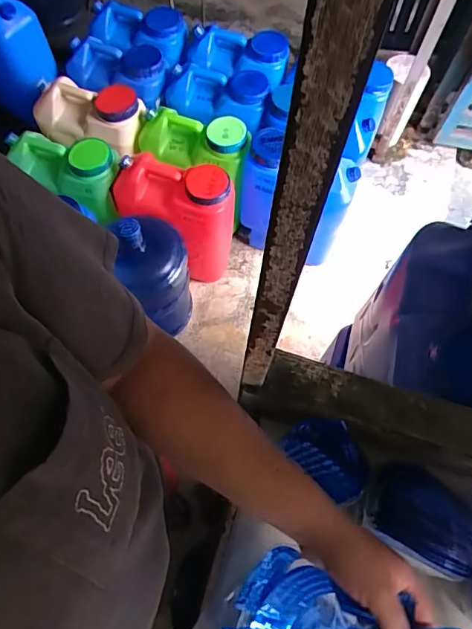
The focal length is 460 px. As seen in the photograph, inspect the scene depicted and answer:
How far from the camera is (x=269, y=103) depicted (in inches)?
52.45

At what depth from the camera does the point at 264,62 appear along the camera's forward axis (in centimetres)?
141.1

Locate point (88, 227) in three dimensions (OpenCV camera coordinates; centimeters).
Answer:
(-11.4, -6.8, 35.4)

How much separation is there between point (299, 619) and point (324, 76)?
48.2 centimetres

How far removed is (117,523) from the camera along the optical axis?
26.6cm

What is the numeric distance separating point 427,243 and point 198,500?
0.880 metres

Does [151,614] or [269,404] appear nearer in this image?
[151,614]

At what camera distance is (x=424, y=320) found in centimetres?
65.2

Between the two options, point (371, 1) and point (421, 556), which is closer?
point (371, 1)

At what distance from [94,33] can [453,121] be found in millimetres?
1300

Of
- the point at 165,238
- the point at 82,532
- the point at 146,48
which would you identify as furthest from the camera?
the point at 146,48

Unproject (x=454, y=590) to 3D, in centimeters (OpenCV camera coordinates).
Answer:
(23.1, 29.3, 48.8)

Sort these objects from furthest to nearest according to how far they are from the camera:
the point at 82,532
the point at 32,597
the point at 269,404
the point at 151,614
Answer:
the point at 269,404 > the point at 151,614 > the point at 82,532 > the point at 32,597

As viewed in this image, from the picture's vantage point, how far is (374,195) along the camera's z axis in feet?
5.616

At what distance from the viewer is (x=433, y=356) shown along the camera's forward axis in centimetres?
61.0

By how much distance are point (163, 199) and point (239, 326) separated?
453 millimetres

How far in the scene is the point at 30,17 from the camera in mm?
1321

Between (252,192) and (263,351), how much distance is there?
0.966 m

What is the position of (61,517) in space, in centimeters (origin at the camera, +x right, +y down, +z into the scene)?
(-8.7, 10.2, 22.9)

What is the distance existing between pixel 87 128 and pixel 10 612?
1.315 meters

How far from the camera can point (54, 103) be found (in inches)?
51.65

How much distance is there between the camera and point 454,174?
1.805m

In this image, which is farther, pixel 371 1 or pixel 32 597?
pixel 32 597
